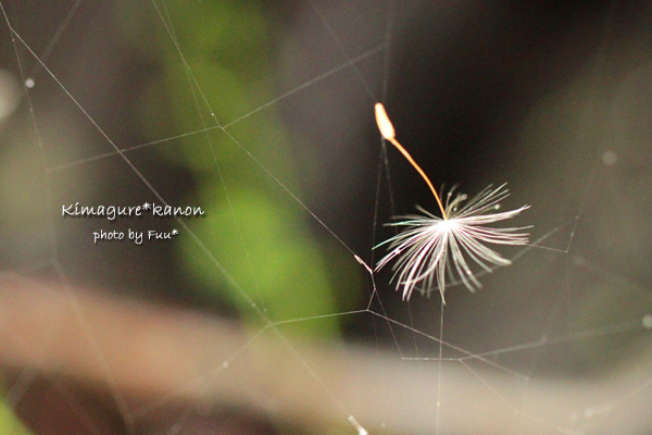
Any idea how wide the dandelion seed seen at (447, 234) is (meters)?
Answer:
0.010 m
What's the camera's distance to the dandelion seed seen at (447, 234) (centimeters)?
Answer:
3.9 cm
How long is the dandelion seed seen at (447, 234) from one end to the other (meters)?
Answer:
0.014 m
